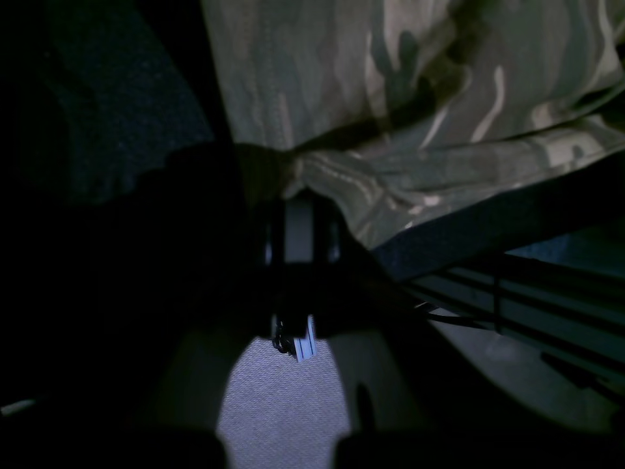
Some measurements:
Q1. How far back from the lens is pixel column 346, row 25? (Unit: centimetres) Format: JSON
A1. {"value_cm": 14.7}

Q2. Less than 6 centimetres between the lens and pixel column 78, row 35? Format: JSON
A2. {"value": false}

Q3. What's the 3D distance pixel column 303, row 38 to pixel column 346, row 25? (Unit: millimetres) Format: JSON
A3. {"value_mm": 20}

